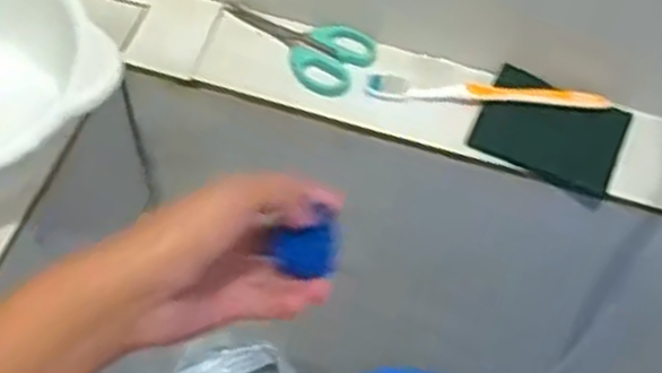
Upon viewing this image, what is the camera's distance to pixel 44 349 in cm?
34.7

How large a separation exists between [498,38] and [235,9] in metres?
0.206

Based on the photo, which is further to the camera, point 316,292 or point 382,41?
point 382,41

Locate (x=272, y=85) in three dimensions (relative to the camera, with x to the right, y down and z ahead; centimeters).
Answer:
(-4.3, -7.4, 64.8)

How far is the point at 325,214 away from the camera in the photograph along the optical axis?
45.0 cm

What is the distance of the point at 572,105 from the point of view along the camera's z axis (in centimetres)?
65.4

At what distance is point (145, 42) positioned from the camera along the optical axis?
0.659m

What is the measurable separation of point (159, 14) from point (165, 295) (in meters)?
0.358

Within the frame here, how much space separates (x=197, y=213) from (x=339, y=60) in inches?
11.94

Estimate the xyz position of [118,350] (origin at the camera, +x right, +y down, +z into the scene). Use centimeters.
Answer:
(-9.1, 7.0, 37.4)

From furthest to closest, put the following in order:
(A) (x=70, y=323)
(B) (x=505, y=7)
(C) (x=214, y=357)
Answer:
(C) (x=214, y=357) > (B) (x=505, y=7) > (A) (x=70, y=323)

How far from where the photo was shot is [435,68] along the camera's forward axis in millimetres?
666

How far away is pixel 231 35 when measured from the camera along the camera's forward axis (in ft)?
2.229

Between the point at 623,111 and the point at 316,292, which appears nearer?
the point at 316,292

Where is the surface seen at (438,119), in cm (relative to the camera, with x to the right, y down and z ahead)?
(7.8, -4.9, 64.1)

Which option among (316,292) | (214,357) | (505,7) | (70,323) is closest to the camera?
(70,323)

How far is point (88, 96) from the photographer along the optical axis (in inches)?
21.75

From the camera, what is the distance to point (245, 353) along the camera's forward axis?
916mm

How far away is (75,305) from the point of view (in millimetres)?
356

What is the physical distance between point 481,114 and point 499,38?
2.24 inches

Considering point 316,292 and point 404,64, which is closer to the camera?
point 316,292

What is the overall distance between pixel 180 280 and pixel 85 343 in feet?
0.158

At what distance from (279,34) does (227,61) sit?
0.049 metres
